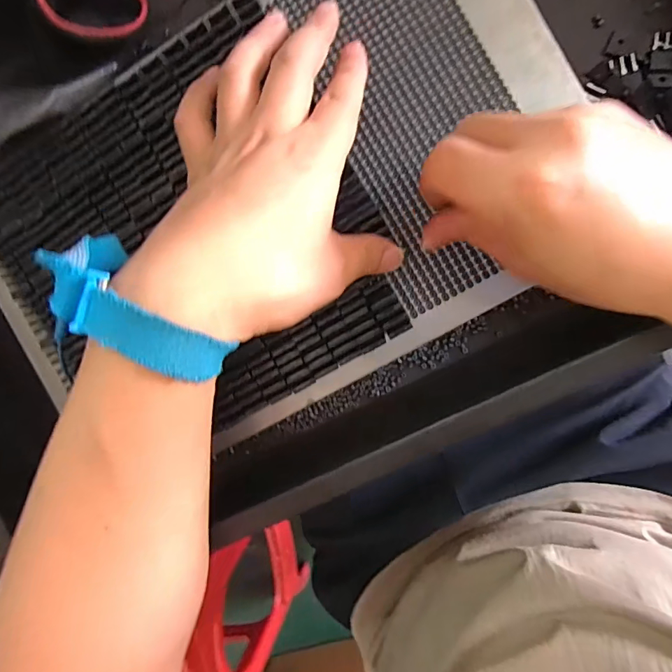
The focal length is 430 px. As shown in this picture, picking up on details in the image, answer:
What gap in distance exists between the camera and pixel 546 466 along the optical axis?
0.375 meters

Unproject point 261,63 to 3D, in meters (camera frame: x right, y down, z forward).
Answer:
(-0.036, -0.133, 0.196)

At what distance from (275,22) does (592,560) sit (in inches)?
15.10

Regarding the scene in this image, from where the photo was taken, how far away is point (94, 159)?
25.3 centimetres

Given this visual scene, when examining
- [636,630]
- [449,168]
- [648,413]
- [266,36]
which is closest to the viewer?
[449,168]

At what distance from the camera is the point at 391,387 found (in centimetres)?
30.2

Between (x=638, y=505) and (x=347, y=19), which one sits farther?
(x=638, y=505)

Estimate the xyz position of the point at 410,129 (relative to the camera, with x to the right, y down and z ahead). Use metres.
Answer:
(0.045, -0.127, 0.252)

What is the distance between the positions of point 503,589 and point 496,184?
267mm

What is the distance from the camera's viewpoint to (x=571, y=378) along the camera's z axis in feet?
0.717

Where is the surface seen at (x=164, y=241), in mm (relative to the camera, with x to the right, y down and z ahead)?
(-68, -38, 167)

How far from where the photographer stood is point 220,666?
2.435 ft

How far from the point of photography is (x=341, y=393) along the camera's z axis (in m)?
0.308

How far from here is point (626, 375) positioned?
37.5 centimetres

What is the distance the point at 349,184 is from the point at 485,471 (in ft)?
0.897

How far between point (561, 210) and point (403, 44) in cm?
16.2

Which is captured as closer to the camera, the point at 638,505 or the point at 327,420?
the point at 327,420

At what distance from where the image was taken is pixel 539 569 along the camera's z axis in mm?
300

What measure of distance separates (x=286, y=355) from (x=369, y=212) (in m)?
0.098

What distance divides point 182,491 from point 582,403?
1.035 feet

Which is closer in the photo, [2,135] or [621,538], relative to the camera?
[2,135]

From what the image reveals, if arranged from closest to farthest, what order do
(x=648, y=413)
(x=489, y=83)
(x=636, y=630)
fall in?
(x=489, y=83) → (x=636, y=630) → (x=648, y=413)

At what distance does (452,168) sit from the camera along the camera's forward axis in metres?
0.174
